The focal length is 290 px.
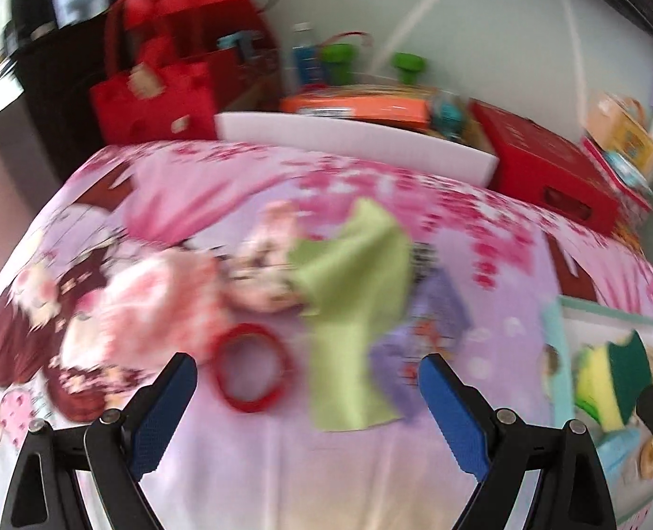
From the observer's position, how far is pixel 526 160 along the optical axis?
372 mm

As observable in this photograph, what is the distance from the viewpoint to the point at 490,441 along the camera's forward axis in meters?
0.06

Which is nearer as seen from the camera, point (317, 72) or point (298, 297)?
point (298, 297)

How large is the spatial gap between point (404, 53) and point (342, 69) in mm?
137

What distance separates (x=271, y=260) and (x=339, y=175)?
0.17 metres

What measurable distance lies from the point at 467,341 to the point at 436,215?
146mm

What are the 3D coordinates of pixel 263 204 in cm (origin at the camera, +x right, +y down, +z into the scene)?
(-6.5, -6.2, 29.1)

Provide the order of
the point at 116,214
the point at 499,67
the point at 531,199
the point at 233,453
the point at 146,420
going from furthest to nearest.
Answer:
the point at 499,67 > the point at 531,199 > the point at 116,214 > the point at 233,453 > the point at 146,420

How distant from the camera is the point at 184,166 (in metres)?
0.33

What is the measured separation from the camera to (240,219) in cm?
27.7

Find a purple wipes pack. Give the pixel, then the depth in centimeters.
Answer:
(428,330), 18.2 centimeters

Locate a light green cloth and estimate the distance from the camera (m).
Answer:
(354, 302), 0.186 m

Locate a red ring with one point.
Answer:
[252, 380]

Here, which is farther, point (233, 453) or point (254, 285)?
point (254, 285)

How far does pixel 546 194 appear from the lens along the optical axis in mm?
393

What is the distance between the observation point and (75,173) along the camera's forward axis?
0.31m

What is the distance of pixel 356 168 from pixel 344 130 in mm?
68

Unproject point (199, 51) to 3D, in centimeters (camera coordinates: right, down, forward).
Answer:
(-20.6, -36.8, 35.8)

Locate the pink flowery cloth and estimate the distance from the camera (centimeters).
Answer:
[212, 178], 31.9 centimeters

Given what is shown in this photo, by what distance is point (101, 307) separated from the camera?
0.20 metres

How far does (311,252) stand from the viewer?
181 mm
